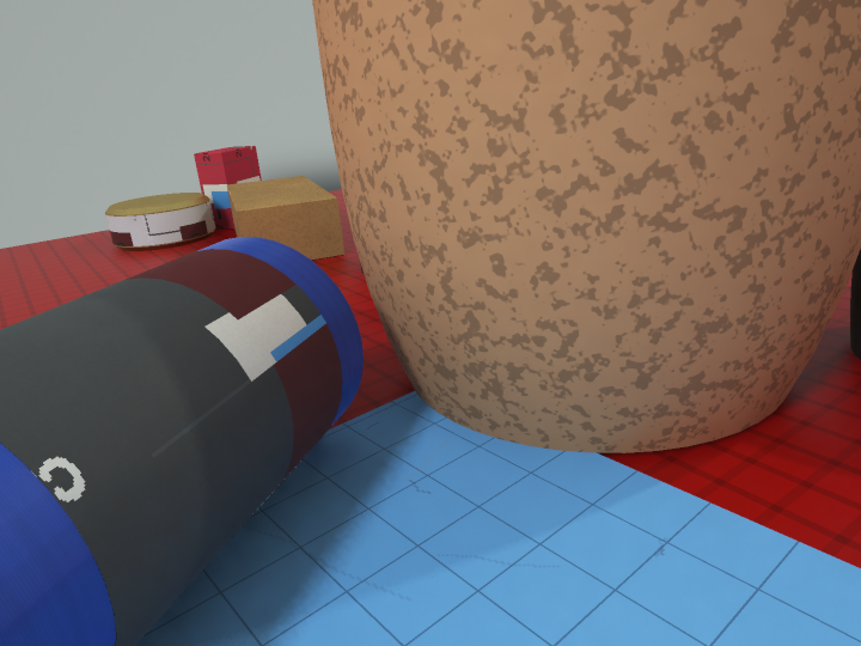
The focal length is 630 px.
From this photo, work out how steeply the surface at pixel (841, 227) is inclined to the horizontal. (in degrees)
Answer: 84 deg
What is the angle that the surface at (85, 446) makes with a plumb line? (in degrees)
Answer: 38 deg
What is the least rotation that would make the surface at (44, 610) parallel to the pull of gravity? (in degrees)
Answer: 8 deg
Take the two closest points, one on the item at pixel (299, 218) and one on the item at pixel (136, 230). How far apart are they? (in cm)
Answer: 1.7cm
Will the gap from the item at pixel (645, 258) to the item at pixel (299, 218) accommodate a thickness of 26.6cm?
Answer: No
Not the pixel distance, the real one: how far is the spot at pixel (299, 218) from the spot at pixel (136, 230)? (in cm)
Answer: 16.8cm
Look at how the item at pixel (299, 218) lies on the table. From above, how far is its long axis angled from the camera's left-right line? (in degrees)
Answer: 71 deg
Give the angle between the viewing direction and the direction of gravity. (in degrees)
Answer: 69 deg
